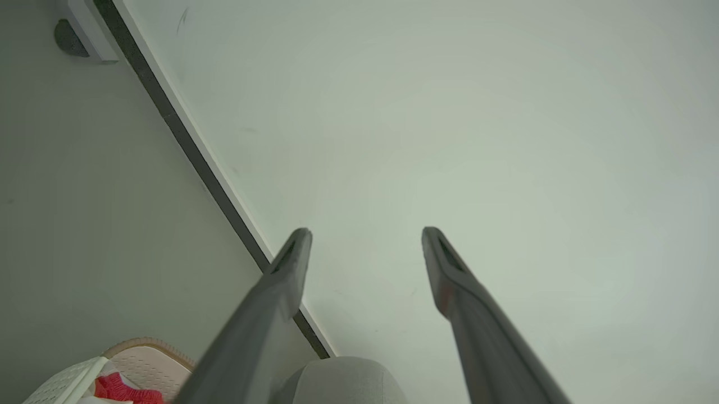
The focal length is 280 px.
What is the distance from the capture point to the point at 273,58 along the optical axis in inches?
24.02

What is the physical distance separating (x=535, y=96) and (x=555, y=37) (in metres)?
0.122

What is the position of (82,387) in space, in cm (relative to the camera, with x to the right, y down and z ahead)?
(-30.0, 18.7, 27.2)

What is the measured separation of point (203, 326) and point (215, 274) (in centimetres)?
13.5

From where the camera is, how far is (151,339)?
0.365 meters

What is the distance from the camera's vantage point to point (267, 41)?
59.6 centimetres

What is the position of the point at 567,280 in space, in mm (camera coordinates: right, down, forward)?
(637, 204, 824)

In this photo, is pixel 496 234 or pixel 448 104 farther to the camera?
pixel 496 234

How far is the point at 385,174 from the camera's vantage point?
2.346ft

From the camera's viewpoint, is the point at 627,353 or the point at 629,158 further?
the point at 627,353

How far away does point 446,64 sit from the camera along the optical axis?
599mm

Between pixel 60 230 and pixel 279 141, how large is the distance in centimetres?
44.7

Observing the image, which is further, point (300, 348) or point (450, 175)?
point (300, 348)

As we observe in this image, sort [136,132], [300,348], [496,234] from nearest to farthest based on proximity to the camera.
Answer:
[136,132] → [496,234] → [300,348]

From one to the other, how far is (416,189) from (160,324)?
2.114 feet

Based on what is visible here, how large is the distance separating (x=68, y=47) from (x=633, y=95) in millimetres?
1190

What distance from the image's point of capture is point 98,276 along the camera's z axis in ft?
1.455

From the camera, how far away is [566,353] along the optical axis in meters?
0.960

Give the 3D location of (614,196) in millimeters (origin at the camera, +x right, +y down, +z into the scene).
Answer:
(671, -48, 698)

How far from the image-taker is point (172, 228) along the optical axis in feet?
2.018

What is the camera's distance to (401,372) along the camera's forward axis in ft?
3.447

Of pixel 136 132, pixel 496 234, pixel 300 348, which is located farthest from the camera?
pixel 300 348

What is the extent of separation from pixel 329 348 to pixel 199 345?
0.524 meters
